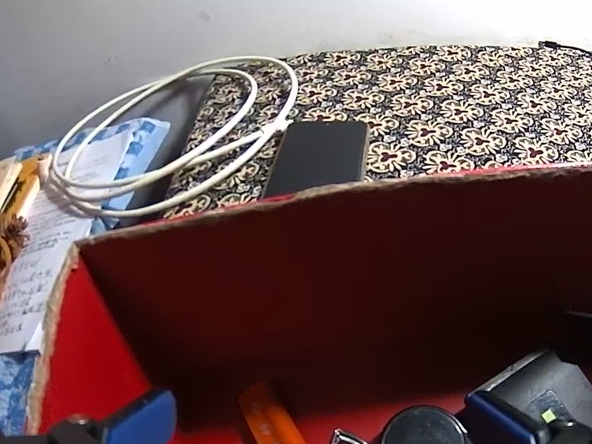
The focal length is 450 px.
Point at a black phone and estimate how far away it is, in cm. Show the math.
Location: (318, 151)
Endpoints: (275, 159), (365, 159)
Apparent size = 365 - 275 = 90 px
True size ≈ 7.1 cm
Depth = focal length * true size / apparent size = 450 * 7.1 / 90 = 35.5 cm
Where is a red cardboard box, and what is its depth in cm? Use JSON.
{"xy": [371, 300], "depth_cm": 20.0}
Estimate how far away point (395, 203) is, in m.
0.156
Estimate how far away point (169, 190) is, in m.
0.366
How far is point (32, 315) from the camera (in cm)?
30.1
